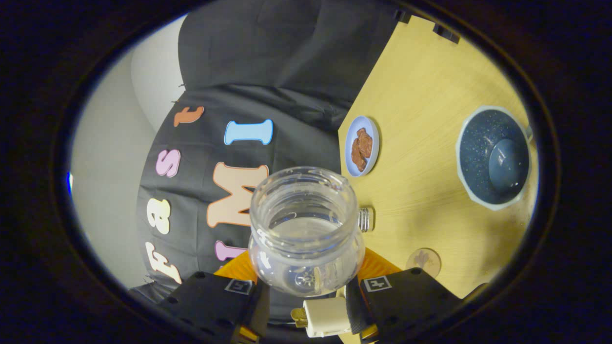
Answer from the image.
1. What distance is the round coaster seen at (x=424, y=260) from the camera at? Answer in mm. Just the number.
181
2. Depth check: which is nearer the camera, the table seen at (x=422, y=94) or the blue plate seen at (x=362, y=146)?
table
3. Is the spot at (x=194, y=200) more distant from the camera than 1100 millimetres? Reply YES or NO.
NO.
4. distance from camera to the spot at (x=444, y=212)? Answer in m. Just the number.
0.180
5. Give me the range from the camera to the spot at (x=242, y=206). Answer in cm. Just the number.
72.1
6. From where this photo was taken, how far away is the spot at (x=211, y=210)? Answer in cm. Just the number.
70.1
